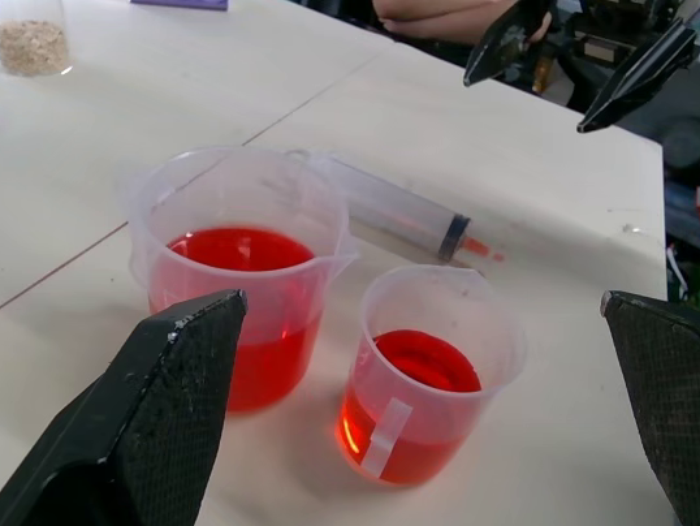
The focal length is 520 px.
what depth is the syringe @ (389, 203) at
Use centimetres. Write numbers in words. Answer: Forty-one centimetres
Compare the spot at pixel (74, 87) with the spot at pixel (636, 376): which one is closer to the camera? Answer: The spot at pixel (636, 376)
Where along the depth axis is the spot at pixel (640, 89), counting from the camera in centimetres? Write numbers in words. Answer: Twenty-five centimetres
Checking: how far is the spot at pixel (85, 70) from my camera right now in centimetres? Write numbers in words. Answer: Fifty-one centimetres
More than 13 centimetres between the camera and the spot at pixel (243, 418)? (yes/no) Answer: Yes
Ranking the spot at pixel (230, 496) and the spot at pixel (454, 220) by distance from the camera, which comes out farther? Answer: The spot at pixel (454, 220)
